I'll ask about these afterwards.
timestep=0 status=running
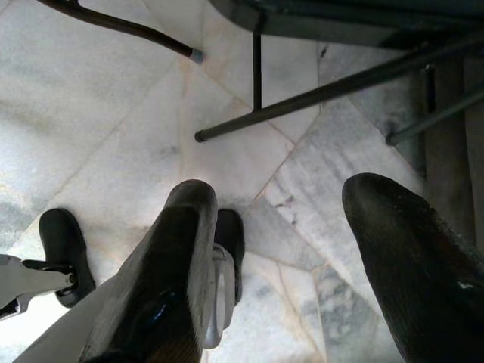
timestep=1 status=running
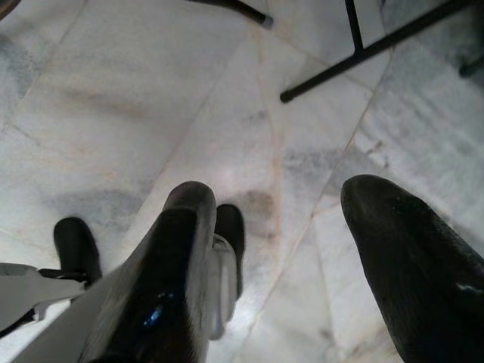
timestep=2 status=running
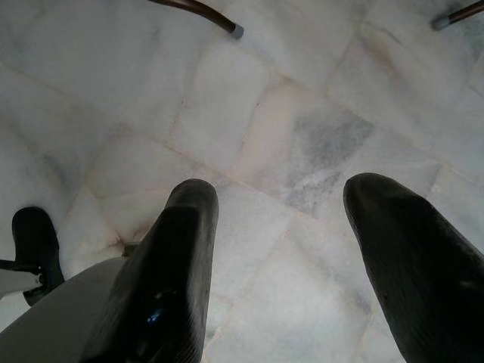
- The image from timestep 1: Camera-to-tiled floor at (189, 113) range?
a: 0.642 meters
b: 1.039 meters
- a
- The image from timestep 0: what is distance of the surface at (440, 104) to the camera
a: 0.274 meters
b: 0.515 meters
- b
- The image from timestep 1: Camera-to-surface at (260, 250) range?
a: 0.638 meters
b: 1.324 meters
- a
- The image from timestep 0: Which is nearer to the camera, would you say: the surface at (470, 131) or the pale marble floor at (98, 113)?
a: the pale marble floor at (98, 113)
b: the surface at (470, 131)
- b
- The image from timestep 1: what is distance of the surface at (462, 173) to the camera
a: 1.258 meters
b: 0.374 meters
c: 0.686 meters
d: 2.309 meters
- c
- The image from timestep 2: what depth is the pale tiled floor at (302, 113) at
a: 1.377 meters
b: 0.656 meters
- b
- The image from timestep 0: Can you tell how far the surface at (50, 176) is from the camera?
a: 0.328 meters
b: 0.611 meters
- b
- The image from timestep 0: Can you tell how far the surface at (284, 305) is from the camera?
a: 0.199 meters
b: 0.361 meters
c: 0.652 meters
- c
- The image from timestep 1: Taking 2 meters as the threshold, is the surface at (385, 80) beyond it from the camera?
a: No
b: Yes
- a
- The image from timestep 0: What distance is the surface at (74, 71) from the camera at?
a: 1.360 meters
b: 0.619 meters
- b
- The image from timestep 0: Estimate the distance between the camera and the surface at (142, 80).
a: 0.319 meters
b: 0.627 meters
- b
